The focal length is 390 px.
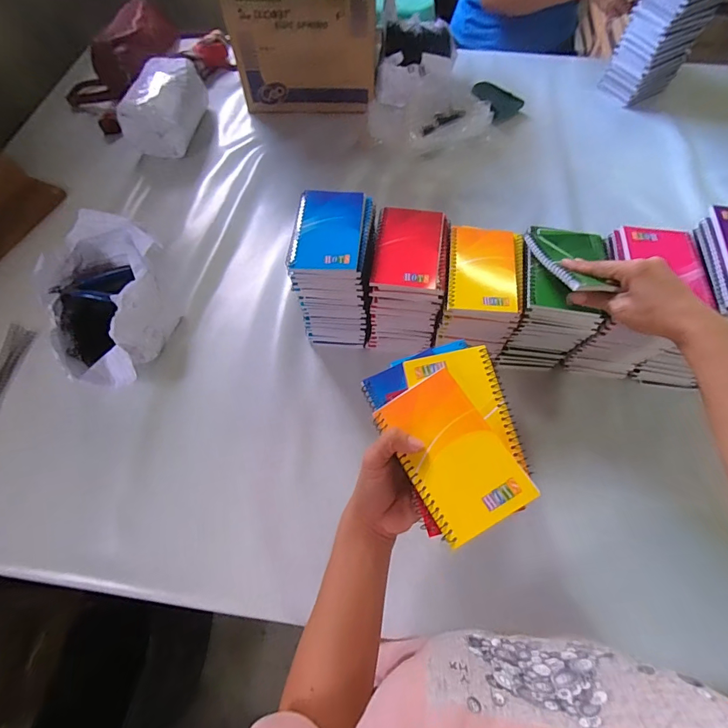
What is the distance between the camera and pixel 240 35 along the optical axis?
731mm

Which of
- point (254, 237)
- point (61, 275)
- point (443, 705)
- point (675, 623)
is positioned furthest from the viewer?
point (254, 237)

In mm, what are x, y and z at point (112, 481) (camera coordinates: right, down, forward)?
(-346, 162, 543)

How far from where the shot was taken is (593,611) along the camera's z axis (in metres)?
0.456

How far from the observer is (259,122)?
2.787 feet

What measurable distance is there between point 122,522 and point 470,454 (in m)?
0.468

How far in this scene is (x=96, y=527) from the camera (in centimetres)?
51.4

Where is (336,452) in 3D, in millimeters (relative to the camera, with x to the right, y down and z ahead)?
(-39, 123, 548)

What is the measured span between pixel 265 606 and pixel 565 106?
108.2 centimetres

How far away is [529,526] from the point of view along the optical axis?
0.502 meters

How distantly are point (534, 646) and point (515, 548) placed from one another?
231mm

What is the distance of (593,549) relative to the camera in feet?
1.589

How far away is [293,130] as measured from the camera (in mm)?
818

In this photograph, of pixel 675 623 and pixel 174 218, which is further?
pixel 174 218

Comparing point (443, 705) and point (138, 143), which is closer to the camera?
point (443, 705)

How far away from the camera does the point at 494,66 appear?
3.052 ft

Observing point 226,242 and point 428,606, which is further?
point 226,242

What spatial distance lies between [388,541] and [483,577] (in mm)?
205

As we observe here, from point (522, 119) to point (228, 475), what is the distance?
902 mm

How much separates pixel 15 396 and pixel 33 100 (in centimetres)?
78.5

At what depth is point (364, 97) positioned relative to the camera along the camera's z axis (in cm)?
83.2

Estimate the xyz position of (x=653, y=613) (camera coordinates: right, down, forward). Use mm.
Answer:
(329, 284, 447)

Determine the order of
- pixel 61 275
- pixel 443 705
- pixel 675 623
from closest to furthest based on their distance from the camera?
pixel 443 705 → pixel 675 623 → pixel 61 275
